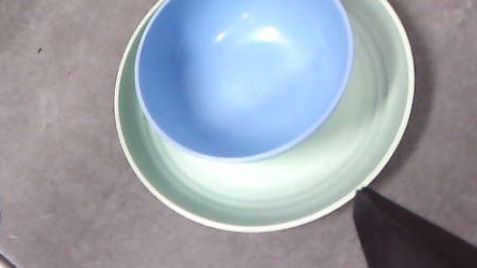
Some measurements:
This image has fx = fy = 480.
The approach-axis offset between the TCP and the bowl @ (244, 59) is 9.1 inches.
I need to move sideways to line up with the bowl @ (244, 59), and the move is 1.9 inches to the right.
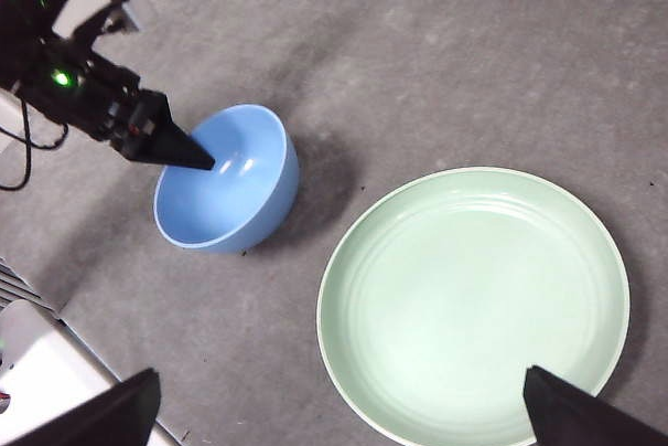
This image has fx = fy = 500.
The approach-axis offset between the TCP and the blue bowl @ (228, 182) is 14.0 inches.
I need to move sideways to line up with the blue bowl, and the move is 4.1 inches to the left.
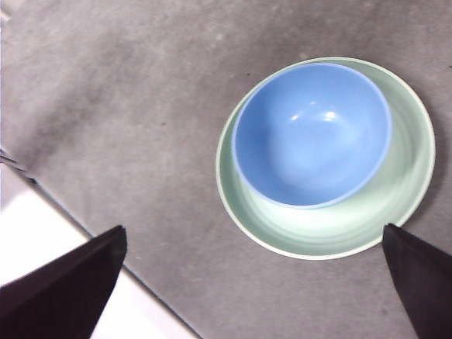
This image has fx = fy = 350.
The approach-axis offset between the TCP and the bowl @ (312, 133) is 9.1 inches.
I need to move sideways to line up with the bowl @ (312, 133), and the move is 2.3 inches to the right.
